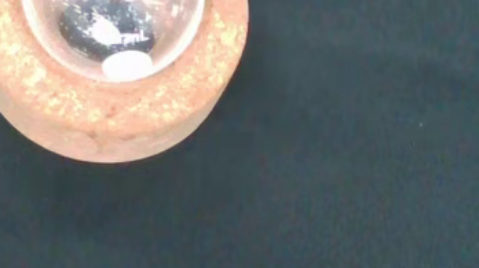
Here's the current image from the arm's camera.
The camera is 24 cm above the tabletop.
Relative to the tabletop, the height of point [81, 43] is 3 cm.
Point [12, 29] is 3 cm above the tabletop.
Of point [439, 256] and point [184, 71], point [439, 256] is lower.
